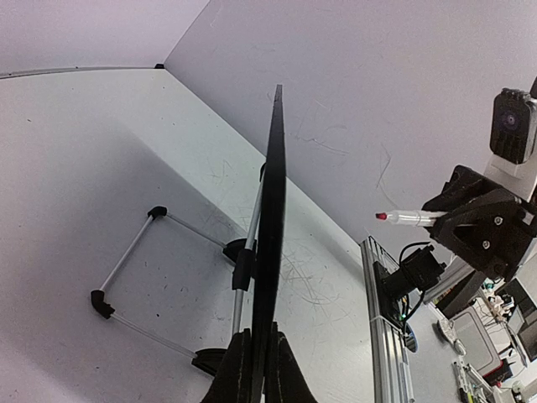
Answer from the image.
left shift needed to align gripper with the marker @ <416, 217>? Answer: no
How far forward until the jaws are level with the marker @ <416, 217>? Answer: approx. 0.076 m
